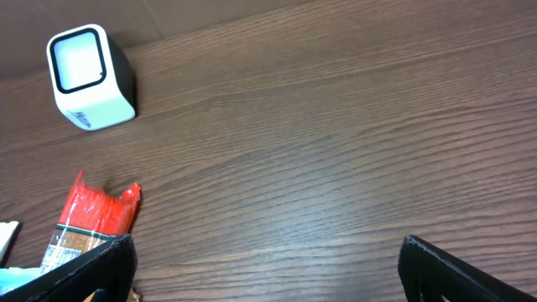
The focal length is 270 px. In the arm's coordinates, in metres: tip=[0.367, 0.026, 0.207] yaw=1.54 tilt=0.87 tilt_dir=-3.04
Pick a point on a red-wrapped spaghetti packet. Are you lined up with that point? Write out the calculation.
Red-wrapped spaghetti packet: at (97, 214)
Going straight down, the gripper lands at: (296, 266)
Error right in the picture ≈ -0.219 m
Error up in the picture ≈ 0.051 m
Picture right, in the arm's axes = (cos(yaw), sin(yaw)) = (cos(1.54), sin(1.54)) = (0.031, 1.000)
Picture up, in the arm's axes = (-sin(yaw), cos(yaw)) = (-1.000, 0.031)
Move = error right × picture right + error up × picture up = -0.219 × (0.031, 1.000) + 0.051 × (-1.000, 0.031) = (-0.058, -0.217) m
Goal = tip + move = (0.367, 0.026) + (-0.058, -0.217) = (0.309, -0.191) m
Length of the move = √((-0.058)² + (-0.217)²) = 0.225 m
Lined up (within 0.02 m)? 0.225 ≥ 0.02, so no
